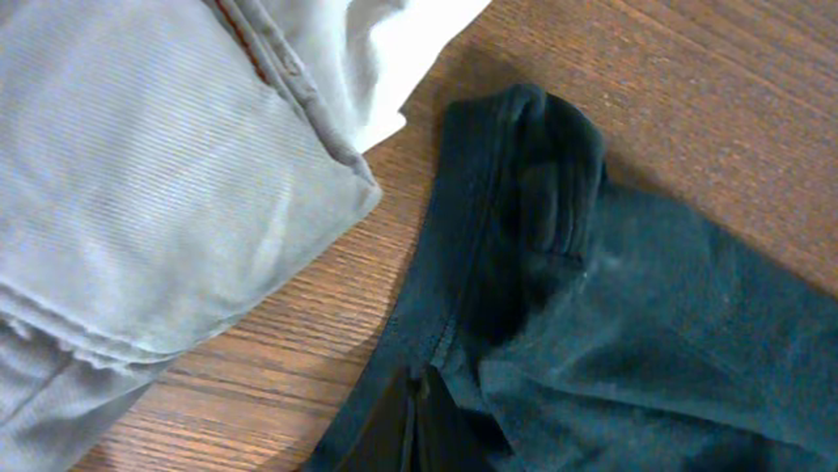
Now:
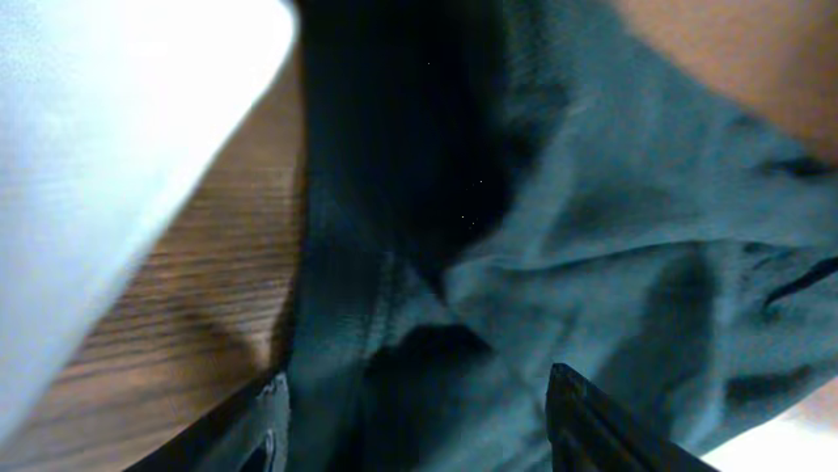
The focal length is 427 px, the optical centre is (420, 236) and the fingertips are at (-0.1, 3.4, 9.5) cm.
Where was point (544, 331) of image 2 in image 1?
[562, 451]
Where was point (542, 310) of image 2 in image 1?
[565, 432]
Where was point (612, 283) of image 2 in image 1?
[647, 438]
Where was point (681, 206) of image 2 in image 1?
[737, 391]
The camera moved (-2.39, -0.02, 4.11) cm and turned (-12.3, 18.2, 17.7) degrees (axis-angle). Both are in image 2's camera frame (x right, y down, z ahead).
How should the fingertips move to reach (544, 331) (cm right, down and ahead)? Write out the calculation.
In image 1: (562, 451)
Lens distortion: small
Without the rotation = (562, 451) rotated by (12.3, -18.2, -17.7) degrees = (456, 311)
Disparity in x = 456 − 544 = -88 px
Pixels from centre = 456 − 420 = 36 px
Depth = (focal length × move right − pixels from centre × move ahead) ÷ disparity = (427 × (-2.39) − 36 × 4.11) ÷ (-88) = (-1020.53 − 147.96) ÷ (-88) = -1168.49 ÷ (-88) = 13.3 cm
Right of the camera = (x − centre x) × depth ÷ focal length = (544 − 420) × 13.3 ÷ 427 = 3.9 cm
Down from the camera = (y − centre y) × depth ÷ focal length = (331 − 236) × 13.3 ÷ 427 = 3.0 cm
From the fingertips = (right, down, depth) − fingertips = (3.9, 3.0, 13.3) − (-0.1, 3.4, 9.5) = (4.0, -0.4, 3.8) cm
Between the fingers? no
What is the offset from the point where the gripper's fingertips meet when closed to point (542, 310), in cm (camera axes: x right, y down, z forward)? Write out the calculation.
In image 1: (565, 432)
Lens distortion: small
Without the rotation = (565, 432) rotated by (12.3, -18.2, -17.7) degrees = (454, 295)
Disparity in x = 454 − 542 = -88 px
Pixels from centre = 454 − 420 = 34 px
Depth = (focal length × move right − pixels from centre × move ahead) ÷ disparity = (427 × (-2.39) − 34 × 4.11) ÷ (-88) = (-1020.53 − 139.74) ÷ (-88) = -1160.27 ÷ (-88) = 13.2 cm
Right of the camera = (x − centre x) × depth ÷ focal length = (542 − 420) × 13.2 ÷ 427 = 3.8 cm
Down from the camera = (y − centre y) × depth ÷ focal length = (310 − 236) × 13.2 ÷ 427 = 2.3 cm
From the fingertips = (right, down, depth) − fingertips = (3.8, 2.3, 13.2) − (-0.1, 3.4, 9.5) = (3.9, -1.1, 3.7) cm
Between the fingers? no
